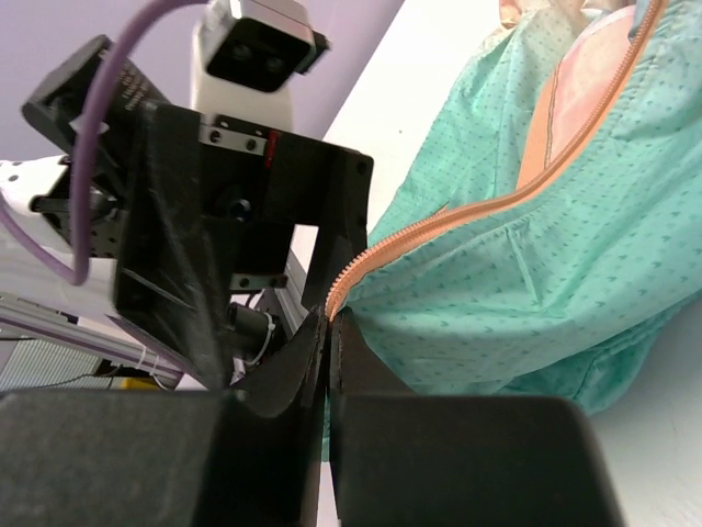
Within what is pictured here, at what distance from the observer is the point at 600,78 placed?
0.247 metres

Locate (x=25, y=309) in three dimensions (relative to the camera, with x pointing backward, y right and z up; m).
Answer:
(-0.652, -0.500, -0.060)

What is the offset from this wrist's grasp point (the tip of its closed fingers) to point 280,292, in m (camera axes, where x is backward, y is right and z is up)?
(-0.432, -0.090, -0.014)

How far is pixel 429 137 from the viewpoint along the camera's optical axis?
0.402 meters

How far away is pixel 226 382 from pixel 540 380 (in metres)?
0.152

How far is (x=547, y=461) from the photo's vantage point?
0.030 meters

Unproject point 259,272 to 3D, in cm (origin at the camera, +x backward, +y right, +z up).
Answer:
(-26.1, -5.6, -0.2)

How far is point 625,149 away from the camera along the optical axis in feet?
0.712

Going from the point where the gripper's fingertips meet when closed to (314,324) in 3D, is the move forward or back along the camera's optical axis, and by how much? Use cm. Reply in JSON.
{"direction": "back", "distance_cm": 2.7}

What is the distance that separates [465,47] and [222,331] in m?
0.436

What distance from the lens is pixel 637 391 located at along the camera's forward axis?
0.193m

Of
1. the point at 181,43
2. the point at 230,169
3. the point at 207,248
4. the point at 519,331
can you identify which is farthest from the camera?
the point at 181,43

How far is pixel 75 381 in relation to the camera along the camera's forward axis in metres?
0.880

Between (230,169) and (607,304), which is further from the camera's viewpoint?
(230,169)

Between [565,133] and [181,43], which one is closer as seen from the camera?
[565,133]

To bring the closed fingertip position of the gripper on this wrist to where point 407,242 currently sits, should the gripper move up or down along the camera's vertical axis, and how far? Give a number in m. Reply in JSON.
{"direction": "up", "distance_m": 0.026}

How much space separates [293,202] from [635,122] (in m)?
0.185

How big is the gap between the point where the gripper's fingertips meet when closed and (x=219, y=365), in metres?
0.054

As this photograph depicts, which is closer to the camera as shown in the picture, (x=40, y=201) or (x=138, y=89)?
(x=138, y=89)

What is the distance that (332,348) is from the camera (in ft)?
0.345

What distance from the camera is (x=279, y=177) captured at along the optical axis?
9.31 inches

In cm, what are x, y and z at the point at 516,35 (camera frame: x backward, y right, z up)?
(-34.3, 13.3, 18.9)

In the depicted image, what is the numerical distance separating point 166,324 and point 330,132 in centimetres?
59.2

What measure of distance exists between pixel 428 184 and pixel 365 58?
456 mm

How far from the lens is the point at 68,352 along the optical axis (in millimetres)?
849

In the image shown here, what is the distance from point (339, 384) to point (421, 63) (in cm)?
55.2

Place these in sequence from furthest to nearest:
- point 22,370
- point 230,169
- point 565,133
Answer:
point 22,370, point 565,133, point 230,169
